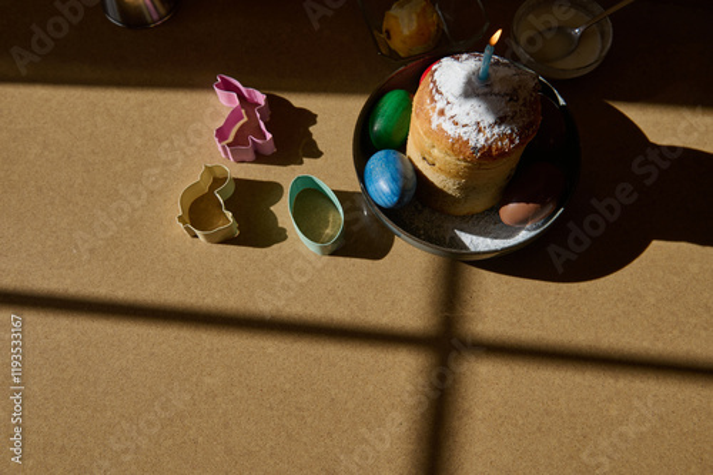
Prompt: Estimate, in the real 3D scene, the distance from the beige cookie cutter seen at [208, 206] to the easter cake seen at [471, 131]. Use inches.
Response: 9.8 in.

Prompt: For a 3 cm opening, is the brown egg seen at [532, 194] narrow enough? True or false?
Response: False.

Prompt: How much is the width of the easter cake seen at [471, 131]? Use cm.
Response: 8.7 cm.

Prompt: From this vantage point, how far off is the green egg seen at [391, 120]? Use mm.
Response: 703 mm.

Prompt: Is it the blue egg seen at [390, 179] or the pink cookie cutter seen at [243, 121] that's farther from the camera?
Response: The pink cookie cutter.

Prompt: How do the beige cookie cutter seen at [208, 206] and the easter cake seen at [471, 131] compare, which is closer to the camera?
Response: The easter cake.

